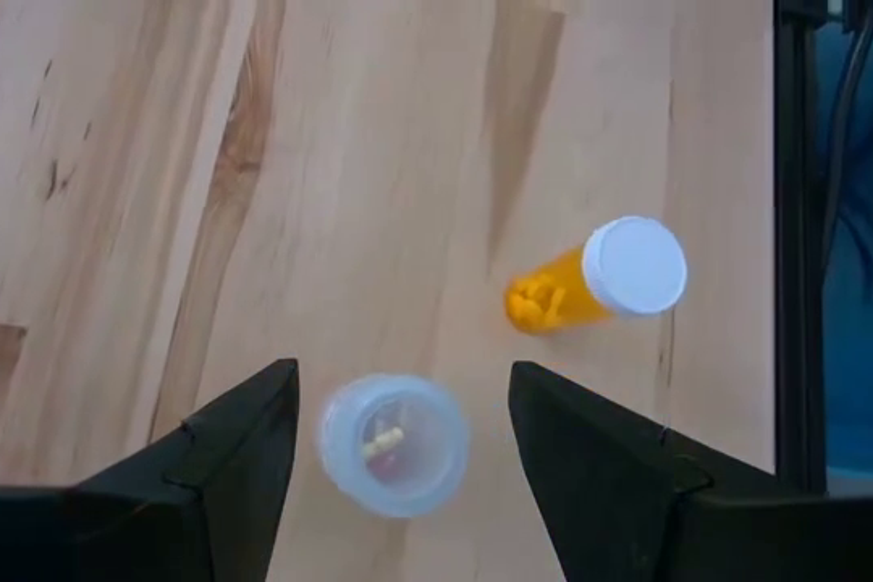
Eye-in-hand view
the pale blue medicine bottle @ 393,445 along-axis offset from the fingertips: 5.7 cm
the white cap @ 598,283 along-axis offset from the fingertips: 3.3 cm
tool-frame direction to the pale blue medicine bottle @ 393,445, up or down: Down
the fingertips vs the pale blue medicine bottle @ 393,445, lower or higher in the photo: Higher
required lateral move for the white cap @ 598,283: Right
